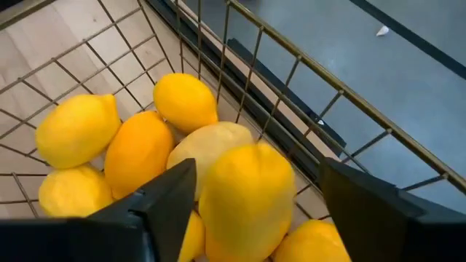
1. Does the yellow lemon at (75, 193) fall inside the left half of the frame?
yes
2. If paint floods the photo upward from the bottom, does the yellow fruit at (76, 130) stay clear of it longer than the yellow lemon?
yes
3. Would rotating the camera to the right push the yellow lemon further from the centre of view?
yes
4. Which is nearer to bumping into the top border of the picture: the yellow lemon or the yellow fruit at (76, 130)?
the yellow fruit
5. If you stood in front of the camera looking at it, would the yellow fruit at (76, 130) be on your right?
yes
